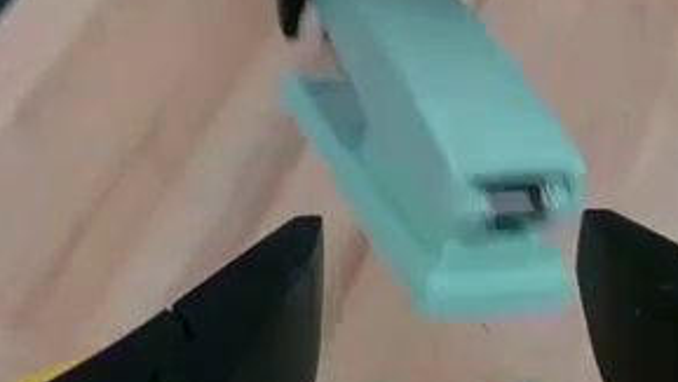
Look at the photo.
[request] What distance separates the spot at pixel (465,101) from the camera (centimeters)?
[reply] 14.6 centimeters
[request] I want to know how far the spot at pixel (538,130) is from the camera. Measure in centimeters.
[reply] 14.0 centimeters
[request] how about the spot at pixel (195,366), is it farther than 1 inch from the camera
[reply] yes
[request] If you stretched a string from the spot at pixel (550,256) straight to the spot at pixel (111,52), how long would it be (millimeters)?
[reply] 298 millimeters
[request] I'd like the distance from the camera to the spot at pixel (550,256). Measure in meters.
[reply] 0.144 meters
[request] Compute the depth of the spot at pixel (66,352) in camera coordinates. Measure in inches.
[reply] 12.6 inches
